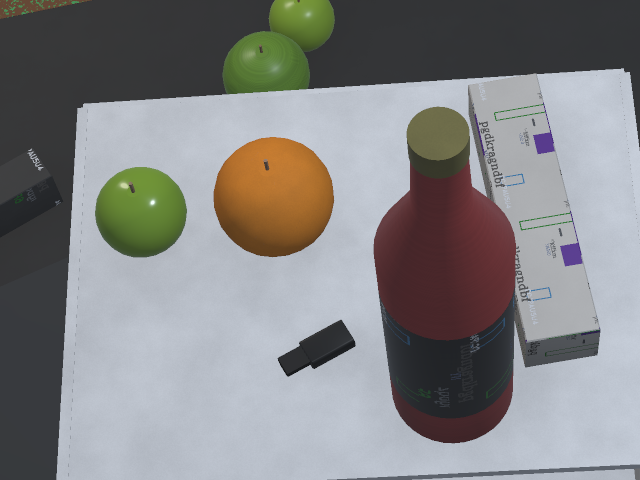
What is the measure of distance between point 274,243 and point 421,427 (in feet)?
0.49

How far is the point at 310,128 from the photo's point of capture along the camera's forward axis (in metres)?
1.19

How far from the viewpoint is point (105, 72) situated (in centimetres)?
168.3

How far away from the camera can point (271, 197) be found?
3.568ft

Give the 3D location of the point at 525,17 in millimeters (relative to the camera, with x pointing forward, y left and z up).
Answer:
(1669, -198, 214)

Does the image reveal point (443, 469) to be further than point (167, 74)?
No

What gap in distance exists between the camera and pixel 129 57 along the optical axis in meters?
1.69

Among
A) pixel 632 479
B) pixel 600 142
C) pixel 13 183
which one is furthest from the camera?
pixel 13 183

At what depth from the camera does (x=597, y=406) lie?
3.526ft

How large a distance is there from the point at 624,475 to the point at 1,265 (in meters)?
0.63

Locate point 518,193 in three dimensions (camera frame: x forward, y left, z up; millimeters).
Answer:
(1107, -127, 30)

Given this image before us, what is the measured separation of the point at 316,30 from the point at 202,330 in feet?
1.88

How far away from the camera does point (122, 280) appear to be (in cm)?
114.7

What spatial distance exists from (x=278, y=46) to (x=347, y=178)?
0.45m

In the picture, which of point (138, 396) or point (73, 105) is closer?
point (138, 396)

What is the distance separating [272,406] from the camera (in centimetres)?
109.4

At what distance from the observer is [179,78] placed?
65.81 inches
